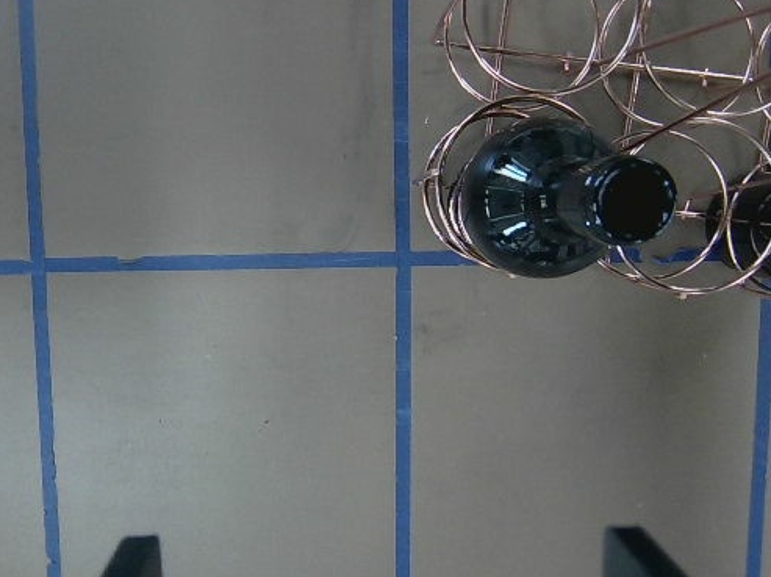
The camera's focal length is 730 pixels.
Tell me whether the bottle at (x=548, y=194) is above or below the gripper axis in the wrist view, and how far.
up by 8 centimeters
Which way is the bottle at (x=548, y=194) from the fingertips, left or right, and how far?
right by 7 centimeters
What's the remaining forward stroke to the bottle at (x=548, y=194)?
13 centimeters
